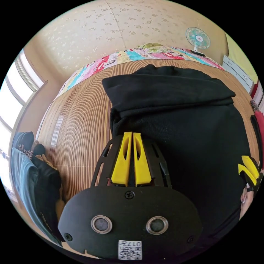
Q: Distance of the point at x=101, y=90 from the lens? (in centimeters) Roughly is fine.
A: It's about 34 cm away.
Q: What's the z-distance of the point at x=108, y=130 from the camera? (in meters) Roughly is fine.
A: About 0.23 m.
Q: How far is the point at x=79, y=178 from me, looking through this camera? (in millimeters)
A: Somewhere near 177 mm.
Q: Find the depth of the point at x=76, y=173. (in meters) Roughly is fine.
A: That's 0.19 m.
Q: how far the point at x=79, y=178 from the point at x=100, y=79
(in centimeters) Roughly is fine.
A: approx 55 cm
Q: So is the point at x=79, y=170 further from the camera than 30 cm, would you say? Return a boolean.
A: False
